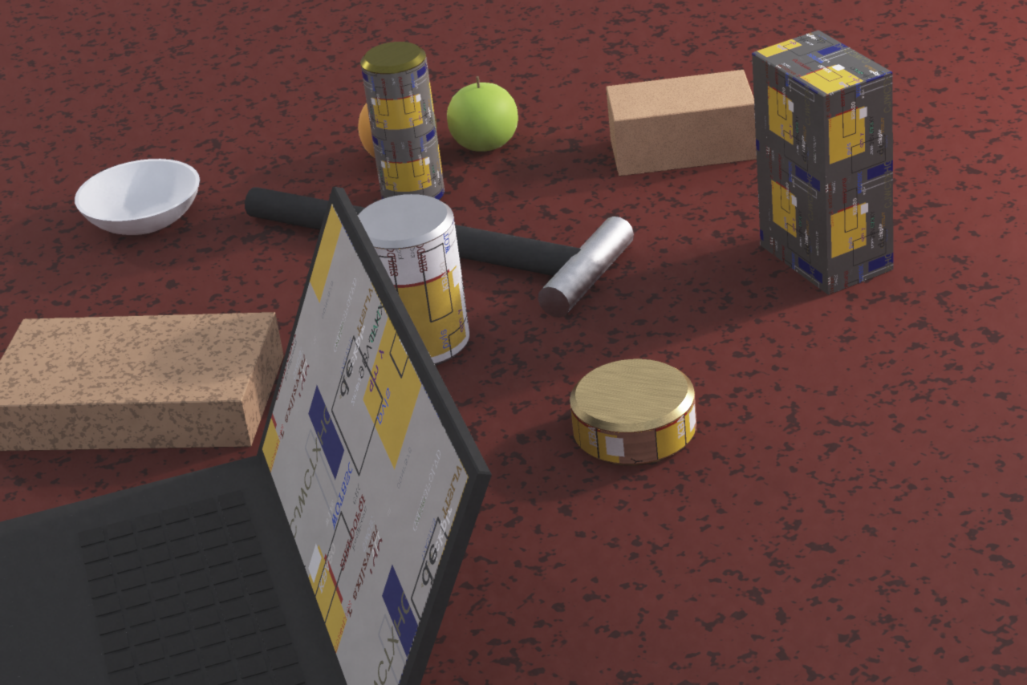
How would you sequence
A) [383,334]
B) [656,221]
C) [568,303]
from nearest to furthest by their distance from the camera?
[383,334]
[568,303]
[656,221]

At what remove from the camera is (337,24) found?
207.5 centimetres

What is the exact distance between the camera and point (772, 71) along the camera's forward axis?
60.34 inches

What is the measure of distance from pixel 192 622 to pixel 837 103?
579 millimetres

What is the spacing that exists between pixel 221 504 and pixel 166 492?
0.04 m

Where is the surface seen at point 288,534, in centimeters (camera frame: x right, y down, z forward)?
(-14.7, 12.5, 137.1)

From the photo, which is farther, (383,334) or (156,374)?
(156,374)

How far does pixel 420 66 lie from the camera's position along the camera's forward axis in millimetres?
1679

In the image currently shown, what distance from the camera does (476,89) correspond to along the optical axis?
1794mm

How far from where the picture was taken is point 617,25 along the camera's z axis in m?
2.01

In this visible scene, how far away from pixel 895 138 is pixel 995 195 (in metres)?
0.13

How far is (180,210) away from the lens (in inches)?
68.51

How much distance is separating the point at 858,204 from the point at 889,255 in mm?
60

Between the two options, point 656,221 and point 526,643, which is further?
point 656,221

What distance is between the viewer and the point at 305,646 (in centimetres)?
128.0

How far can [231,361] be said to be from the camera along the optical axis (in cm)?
150.5

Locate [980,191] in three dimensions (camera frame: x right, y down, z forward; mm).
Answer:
(373, -121, 1676)
